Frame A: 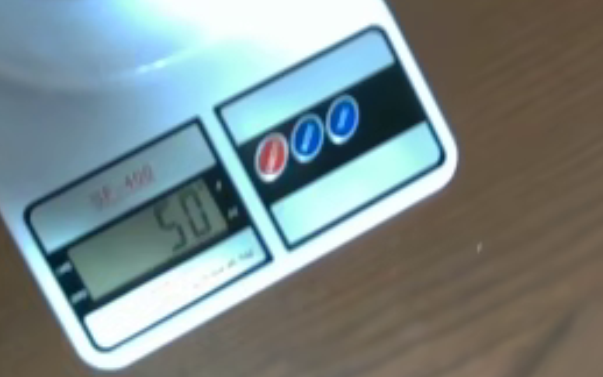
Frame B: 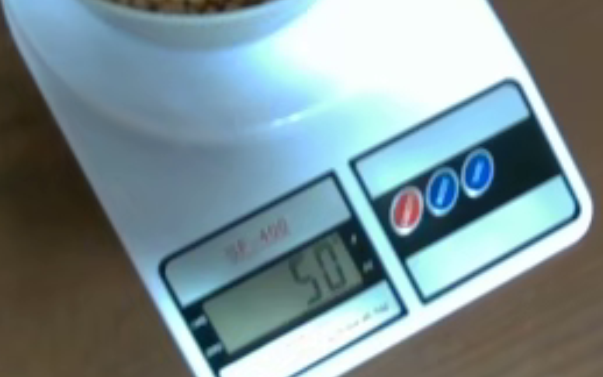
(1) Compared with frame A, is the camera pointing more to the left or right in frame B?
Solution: Left.
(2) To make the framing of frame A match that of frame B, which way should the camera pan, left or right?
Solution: Left.
